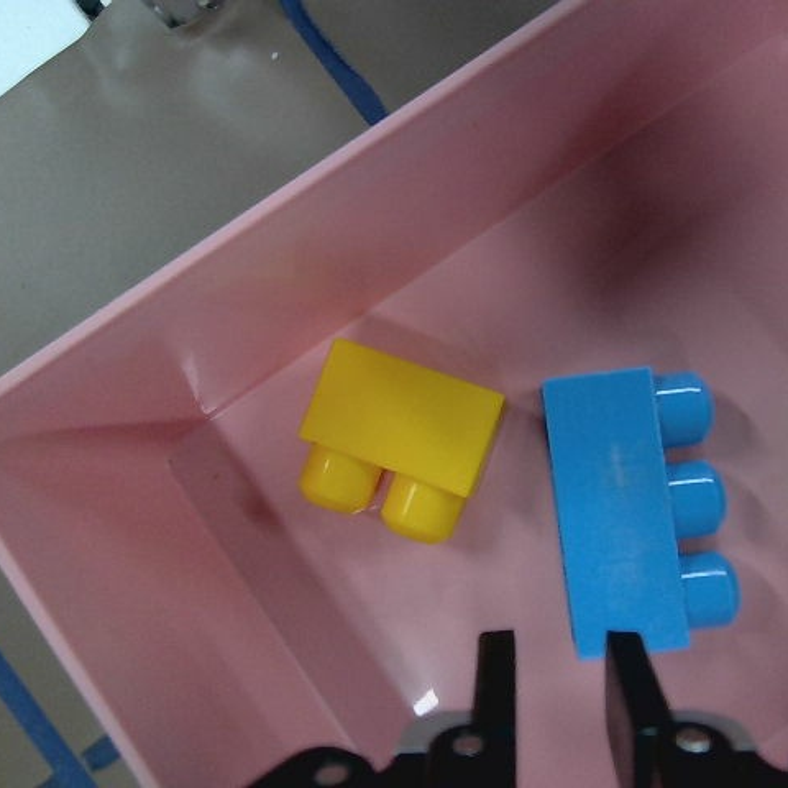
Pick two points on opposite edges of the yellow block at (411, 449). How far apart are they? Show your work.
Actual size ≈ 6.2 cm
Opposite edges: (308, 412), (478, 473)
Size in pixels = √((478 - 308)² + (473 - 412)²) = 181 px
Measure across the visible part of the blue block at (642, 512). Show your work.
Actual size ≈ 9.3 cm
Opposite edges: (624, 370), (660, 650)
Size in pixels = √((660 - 624)² + (650 - 370)²) = 282 px
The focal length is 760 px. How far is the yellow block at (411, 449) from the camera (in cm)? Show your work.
Distance = focal length × actual size / size in pixels = 760 × 6.2 / 181 = 26.0 cm
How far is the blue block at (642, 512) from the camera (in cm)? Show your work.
Distance = focal length × actual size / size in pixels = 760 × 9.3 / 282 = 25.1 cm
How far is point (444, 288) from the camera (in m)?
0.30
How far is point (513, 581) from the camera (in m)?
0.29
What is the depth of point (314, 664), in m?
0.29
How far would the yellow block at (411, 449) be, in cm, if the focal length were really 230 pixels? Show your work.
Distance = focal length × actual size / size in pixels = 230 × 6.2 / 181 = 7.9 cm
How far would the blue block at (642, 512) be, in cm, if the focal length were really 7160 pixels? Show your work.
Distance = focal length × actual size / size in pixels = 7160 × 9.3 / 282 = 236.1 cm
